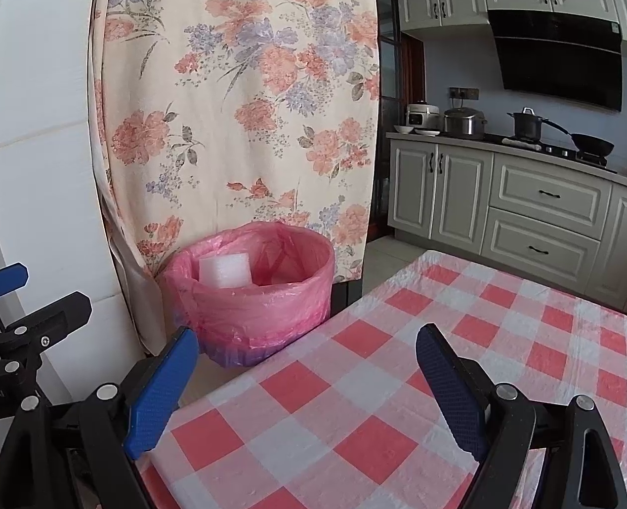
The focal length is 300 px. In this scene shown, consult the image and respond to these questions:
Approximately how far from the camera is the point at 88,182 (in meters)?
0.378

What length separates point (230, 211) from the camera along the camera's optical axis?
0.601m

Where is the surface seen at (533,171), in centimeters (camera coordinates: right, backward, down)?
(120.1, -129.7, -44.4)

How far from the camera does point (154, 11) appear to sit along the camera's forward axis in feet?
1.123

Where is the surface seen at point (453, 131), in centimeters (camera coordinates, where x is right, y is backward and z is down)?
(91.5, -171.8, -79.3)

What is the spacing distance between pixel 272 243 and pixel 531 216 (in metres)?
1.551

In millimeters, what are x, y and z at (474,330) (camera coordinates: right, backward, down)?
(220, -368, 104)

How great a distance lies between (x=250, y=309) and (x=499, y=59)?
2.172 m

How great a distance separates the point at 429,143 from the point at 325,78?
4.511 ft

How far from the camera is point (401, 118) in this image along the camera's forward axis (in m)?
2.235

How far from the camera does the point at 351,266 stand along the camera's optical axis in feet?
2.883

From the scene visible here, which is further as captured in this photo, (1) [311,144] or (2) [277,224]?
(1) [311,144]

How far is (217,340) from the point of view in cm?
33.8

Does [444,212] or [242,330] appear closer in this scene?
[242,330]

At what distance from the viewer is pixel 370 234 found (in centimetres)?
228.0

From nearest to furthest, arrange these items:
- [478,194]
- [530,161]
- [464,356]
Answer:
[464,356] → [530,161] → [478,194]

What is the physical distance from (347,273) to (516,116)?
5.177 ft

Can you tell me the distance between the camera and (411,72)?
2104 millimetres

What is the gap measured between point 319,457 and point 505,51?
2.240 m

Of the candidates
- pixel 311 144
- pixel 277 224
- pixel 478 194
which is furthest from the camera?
pixel 478 194

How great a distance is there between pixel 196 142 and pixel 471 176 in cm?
162.5

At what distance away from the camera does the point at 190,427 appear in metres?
0.253
